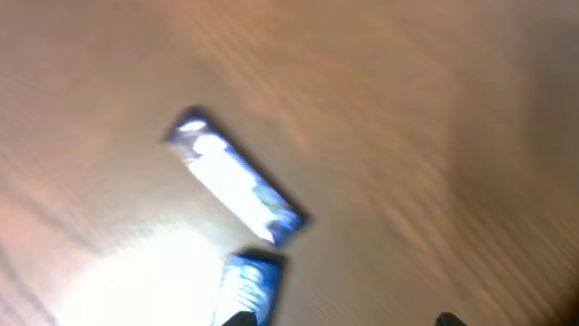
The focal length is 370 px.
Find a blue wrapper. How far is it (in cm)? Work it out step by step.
Pixel: (231, 177)
Edges: (178, 122), (290, 237)
Span in the image = sqrt((290 - 178)^2 + (237 - 122)^2) = 161 px
Physical span ≈ 14.0 cm
Depth = focal length * physical span / span in the image = 370 * 14.0 / 161 = 32.2 cm
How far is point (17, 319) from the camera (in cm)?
31.0
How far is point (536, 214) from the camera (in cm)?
33.3
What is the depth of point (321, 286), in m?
0.323
